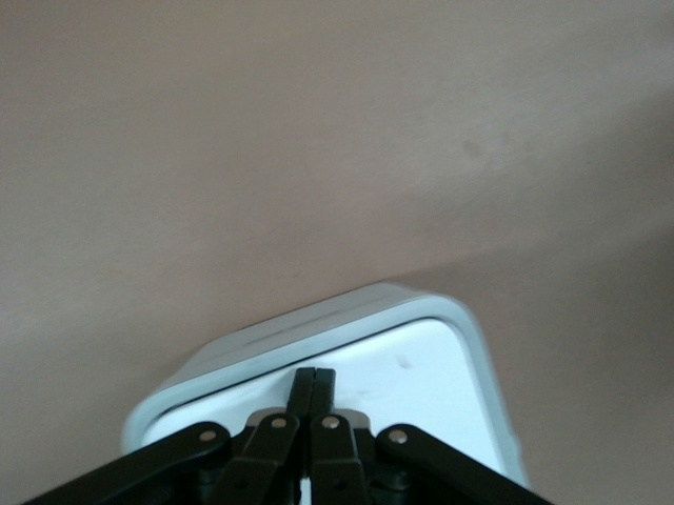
How far away does pixel 279,262 sit from the point where this was shot?

Around 27.4cm.

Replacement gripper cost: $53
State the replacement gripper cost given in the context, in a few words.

$53

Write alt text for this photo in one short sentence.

A black gripper in front of a pale, rounded-corner object on a beige surface.

Guess how far the flat white lid at 421,368 is from the lens.

Around 16.0cm.

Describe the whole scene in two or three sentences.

A pale, box-like object with rounded corners and a white top sits on a plain beige-brown surface. A black gripper with visible screws reaches in from the bottom edge, its closed fingers in front of the object. The picture is slightly soft, and the rest of the surface is empty.

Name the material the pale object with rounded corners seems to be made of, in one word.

Plastic

What depth does the camera see pixel 251,322 at?

Around 27.3cm.

